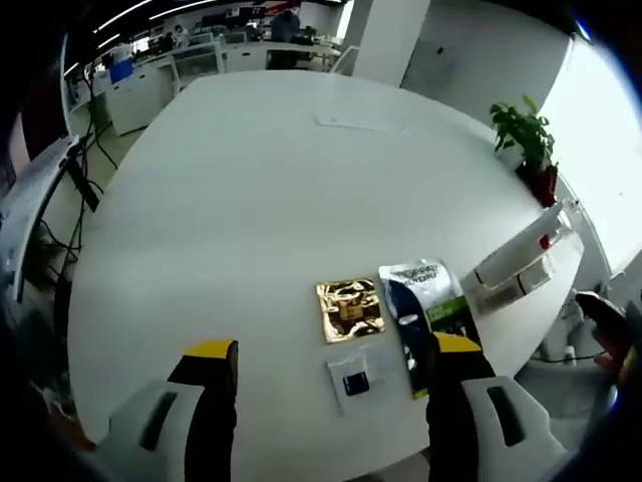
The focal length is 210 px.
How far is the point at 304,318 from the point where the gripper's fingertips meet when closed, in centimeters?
7.9

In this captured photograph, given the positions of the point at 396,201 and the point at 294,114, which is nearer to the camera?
the point at 396,201

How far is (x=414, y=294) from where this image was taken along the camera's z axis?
0.226m

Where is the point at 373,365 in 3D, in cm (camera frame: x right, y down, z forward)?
(4.8, 12.3, 18.0)

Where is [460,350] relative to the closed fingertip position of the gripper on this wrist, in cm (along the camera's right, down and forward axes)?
(6.1, -0.3, -5.5)

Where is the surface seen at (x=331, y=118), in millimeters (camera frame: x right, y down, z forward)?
(15, -286, 442)

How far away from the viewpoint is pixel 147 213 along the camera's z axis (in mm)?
225

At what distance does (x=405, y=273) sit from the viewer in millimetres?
242

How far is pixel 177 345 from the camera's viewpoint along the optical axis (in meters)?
0.153

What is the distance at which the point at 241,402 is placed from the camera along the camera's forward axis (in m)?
0.139

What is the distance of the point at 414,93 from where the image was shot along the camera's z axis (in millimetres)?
887

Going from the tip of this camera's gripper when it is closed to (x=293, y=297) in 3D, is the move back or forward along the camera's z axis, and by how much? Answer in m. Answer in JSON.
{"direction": "forward", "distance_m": 0.083}

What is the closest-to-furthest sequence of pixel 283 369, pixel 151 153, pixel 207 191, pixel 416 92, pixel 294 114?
pixel 283 369, pixel 207 191, pixel 151 153, pixel 294 114, pixel 416 92

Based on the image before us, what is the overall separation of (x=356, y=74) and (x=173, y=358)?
2.951 m

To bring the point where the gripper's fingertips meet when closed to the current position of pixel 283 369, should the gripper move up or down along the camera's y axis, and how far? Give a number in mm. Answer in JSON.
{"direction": "down", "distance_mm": 67}

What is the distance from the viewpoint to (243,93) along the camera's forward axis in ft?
1.612

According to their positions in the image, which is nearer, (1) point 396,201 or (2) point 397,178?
(1) point 396,201

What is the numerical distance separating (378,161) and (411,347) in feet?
1.043

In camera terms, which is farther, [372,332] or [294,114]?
[294,114]

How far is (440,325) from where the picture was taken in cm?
20.8

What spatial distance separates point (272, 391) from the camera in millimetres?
152

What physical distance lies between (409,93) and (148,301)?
1.244m

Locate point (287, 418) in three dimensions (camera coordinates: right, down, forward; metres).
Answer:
(-0.034, 0.160, 0.139)

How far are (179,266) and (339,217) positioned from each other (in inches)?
8.20

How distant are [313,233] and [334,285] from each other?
69mm

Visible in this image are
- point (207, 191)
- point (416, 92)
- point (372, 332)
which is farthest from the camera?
point (416, 92)

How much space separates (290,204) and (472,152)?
0.685 meters
